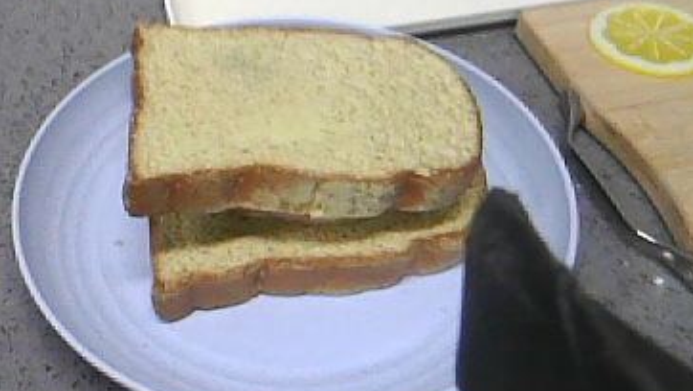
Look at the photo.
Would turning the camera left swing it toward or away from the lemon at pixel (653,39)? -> away from
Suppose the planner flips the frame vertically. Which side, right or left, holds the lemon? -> right
